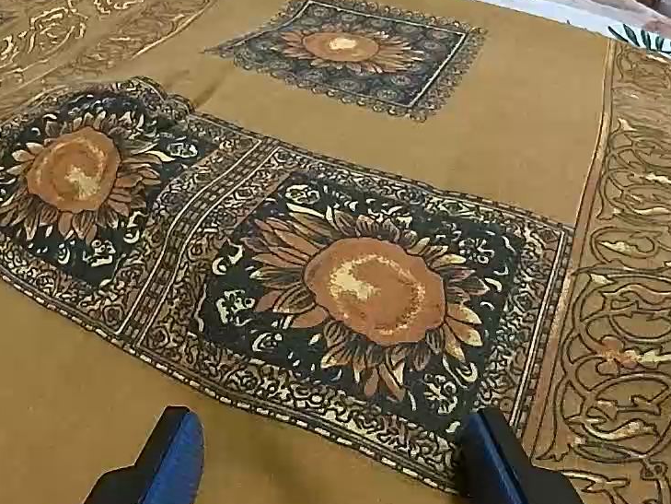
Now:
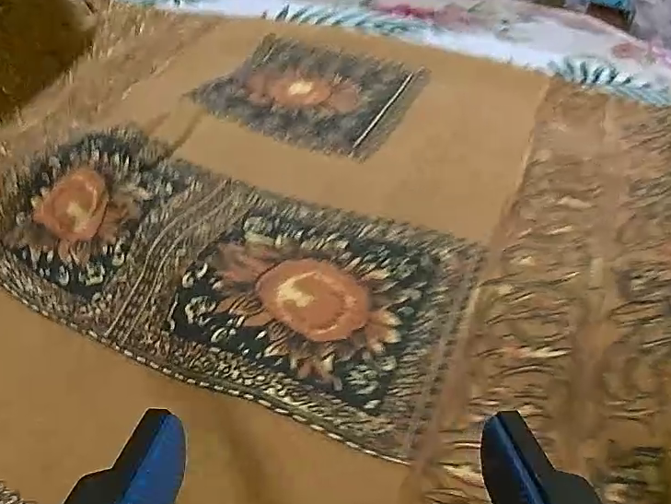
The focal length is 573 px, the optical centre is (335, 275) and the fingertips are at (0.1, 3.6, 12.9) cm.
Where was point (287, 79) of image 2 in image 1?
[327, 34]
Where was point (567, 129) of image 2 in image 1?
[641, 97]
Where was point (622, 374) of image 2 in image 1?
out of view
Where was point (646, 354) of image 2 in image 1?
out of view
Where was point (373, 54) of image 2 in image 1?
[421, 10]
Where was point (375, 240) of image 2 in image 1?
[445, 215]
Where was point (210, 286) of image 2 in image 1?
[248, 276]
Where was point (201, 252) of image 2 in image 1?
[234, 229]
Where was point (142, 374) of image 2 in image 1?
[163, 385]
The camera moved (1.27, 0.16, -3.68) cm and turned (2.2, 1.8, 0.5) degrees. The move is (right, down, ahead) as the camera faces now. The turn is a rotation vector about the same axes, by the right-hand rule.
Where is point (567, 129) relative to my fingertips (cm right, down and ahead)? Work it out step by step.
Match in image 1: (641, 97)
Lens distortion: too large to triangulate
Depth ≈ 26.0 cm
Right of the camera ≈ 11.5 cm
Down from the camera ≈ -7.2 cm
From the fingertips = (right, down, depth) - fingertips = (11.5, -7.2, 26.0) - (0.1, 3.6, 12.9) = (11.4, -10.8, 13.1) cm
Between the fingers? no
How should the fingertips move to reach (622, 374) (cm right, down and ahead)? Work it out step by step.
Match in image 1: out of view, so can't triangulate
Depth ≈ 15.4 cm
Right of the camera ≈ 8.6 cm
Down from the camera ≈ 3.0 cm
From the fingertips = (right, down, depth) - fingertips = (8.6, 3.0, 15.4) - (0.1, 3.6, 12.9) = (8.5, -0.6, 2.5) cm
Between the fingers? no
